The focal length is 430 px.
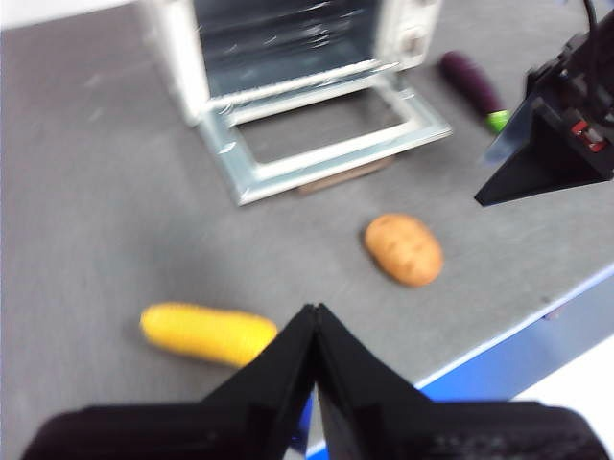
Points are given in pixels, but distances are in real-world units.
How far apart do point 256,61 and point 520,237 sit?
38.7 cm

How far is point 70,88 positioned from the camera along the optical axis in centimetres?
62.8

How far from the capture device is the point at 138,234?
499 millimetres

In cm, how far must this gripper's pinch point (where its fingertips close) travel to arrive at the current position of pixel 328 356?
2.6

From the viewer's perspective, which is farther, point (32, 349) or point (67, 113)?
point (67, 113)

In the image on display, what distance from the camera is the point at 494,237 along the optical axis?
52.4 centimetres

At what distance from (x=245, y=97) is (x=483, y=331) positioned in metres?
0.403

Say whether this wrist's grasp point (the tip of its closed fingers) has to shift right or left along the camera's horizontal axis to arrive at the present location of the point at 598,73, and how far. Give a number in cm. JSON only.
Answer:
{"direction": "right", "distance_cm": 19.8}

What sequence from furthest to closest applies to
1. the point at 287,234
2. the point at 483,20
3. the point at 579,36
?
the point at 483,20, the point at 287,234, the point at 579,36

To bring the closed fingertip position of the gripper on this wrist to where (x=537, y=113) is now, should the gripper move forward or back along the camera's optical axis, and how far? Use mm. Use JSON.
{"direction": "forward", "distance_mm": 212}

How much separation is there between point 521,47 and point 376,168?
0.403 meters

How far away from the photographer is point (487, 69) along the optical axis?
70.3cm

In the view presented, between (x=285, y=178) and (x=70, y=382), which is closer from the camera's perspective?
(x=70, y=382)

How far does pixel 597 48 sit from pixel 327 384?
1.053 feet

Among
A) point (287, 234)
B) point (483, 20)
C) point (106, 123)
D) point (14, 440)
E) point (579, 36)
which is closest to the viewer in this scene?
point (579, 36)

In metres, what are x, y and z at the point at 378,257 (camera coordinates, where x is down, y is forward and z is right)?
(0.030, 0.484, 0.071)

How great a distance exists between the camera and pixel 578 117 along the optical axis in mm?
320

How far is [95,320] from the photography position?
43.8cm

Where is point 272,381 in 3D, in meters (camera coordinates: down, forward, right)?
(0.030, 0.085, -0.008)

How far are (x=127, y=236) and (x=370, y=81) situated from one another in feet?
1.239

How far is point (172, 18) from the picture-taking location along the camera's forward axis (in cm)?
44.9

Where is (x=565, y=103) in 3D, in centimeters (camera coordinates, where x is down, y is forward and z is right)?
(-9.4, 32.5, 18.7)

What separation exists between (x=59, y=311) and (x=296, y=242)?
254 mm

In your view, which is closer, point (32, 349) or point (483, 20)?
point (32, 349)

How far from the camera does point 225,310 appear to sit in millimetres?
452

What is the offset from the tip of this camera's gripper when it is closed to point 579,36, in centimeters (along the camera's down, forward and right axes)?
(-17.4, 20.1, 19.6)

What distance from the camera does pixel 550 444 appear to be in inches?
2.02
